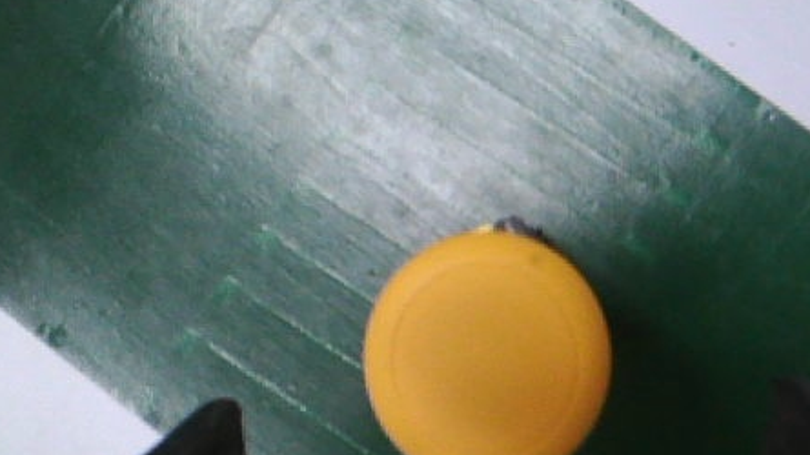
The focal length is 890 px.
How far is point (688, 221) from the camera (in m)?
0.20
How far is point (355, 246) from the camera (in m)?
0.20
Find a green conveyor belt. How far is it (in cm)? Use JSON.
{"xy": [243, 55], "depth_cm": 20.5}
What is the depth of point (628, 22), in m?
0.20
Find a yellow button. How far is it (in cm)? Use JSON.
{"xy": [486, 353], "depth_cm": 14.6}
